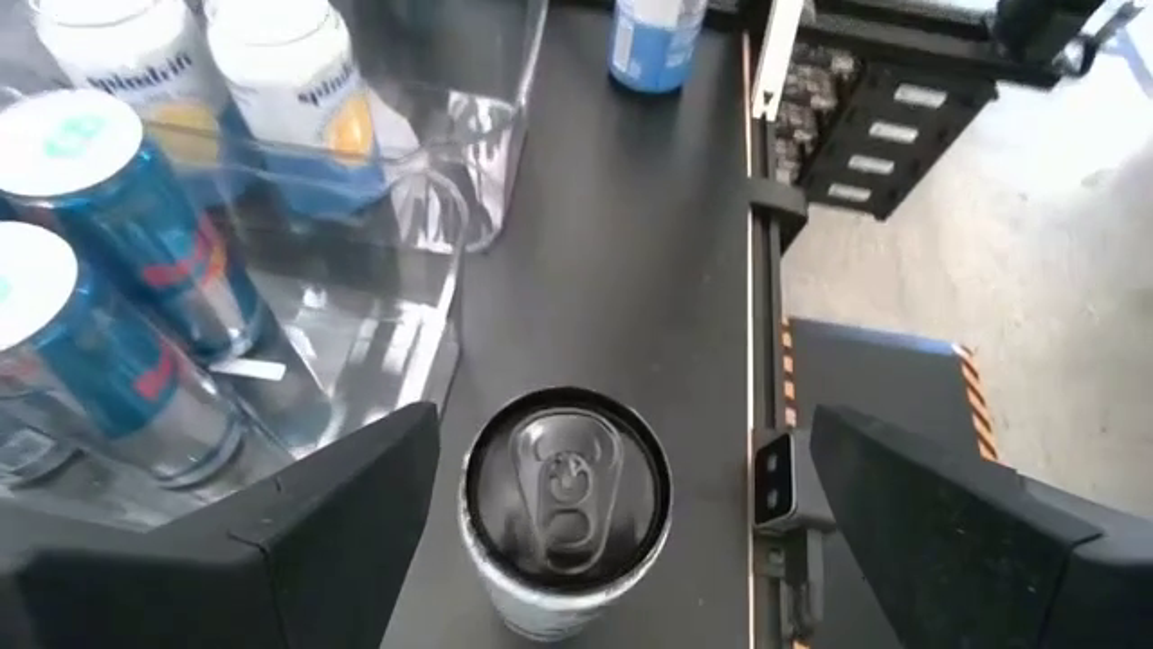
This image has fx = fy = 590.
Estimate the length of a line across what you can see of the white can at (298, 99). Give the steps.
Actual span ≈ 6.4 cm
Edges: (249, 124), (357, 71)
Span in pixels = √((357 − 249)² + (124 − 71)²) = 120 px
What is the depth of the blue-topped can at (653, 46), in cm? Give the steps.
Actual span ≈ 6.1 cm
Edges: (611, 46), (692, 46)
Span in pixels = 692 − 611 = 81 px
Depth = focal length × actual span / span in pixels = 590 × 6.1 / 81 = 44.4 cm
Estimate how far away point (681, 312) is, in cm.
36.4
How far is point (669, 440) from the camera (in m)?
0.32
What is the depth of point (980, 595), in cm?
6.9
